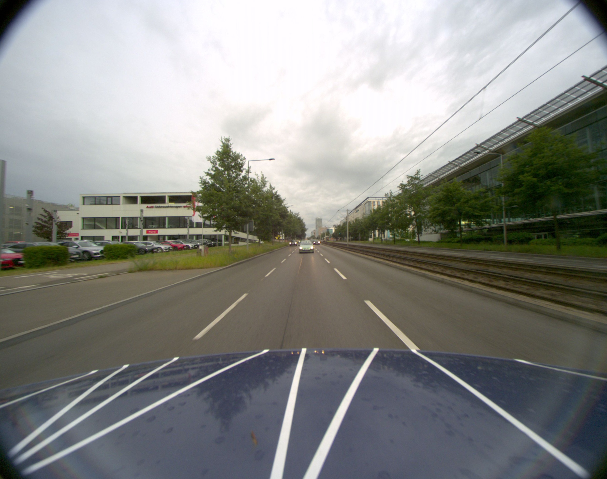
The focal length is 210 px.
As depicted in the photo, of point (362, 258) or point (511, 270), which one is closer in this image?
point (511, 270)

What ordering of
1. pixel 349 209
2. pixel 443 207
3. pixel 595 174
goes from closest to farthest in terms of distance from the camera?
1. pixel 595 174
2. pixel 443 207
3. pixel 349 209

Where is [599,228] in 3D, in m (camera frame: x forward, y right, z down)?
(26.30, 36.37, -1.64)

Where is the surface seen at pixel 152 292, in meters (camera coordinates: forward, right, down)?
(7.48, -5.34, 1.78)

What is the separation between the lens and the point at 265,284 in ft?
27.6

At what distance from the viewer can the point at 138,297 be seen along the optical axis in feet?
22.5

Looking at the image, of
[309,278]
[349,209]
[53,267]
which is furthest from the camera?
[349,209]

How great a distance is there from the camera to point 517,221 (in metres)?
34.2

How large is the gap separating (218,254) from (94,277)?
8.19 meters

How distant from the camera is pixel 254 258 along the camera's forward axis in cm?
2062

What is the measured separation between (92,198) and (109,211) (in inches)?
267

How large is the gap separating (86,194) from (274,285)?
5993 centimetres

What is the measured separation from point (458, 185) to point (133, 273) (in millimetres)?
37911

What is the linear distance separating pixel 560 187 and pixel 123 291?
96.7ft

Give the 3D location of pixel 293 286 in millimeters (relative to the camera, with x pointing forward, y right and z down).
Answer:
(7749, -406, 1635)

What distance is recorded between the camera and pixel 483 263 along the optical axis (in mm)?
12781

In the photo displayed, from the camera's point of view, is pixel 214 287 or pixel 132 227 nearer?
pixel 214 287

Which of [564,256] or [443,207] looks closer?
[564,256]

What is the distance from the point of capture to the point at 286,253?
26.1m

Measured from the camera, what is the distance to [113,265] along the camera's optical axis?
1310 cm

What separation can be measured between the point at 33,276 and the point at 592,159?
122ft

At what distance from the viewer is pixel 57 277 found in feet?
30.7

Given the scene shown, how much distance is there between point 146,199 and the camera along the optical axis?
51.0 metres
